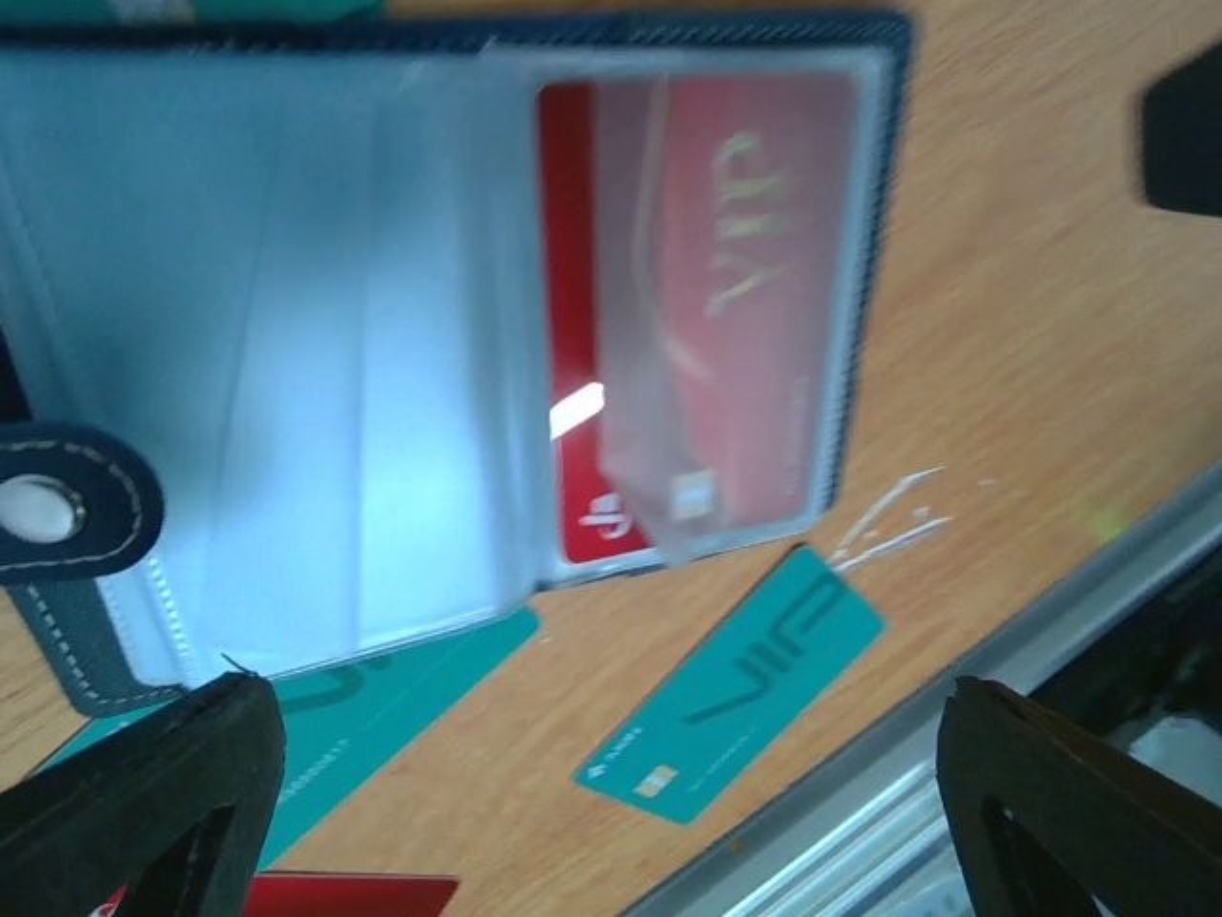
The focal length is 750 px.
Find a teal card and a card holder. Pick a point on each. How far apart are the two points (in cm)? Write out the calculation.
Teal card: pixel (804, 625), depth: about 19.9 cm
Card holder: pixel (277, 237), depth: about 9.8 cm
Gap across the image: about 12.2 cm
Depth gap = 19.9 - 9.8 = 10.1 cm
Total distance = sqrt(gap across the image^2 + depth gap^2) = sqrt(12.2^2 + 10.1^2) = 15.8 cm
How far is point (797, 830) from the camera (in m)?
0.26
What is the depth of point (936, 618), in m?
0.23
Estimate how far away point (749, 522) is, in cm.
15.7
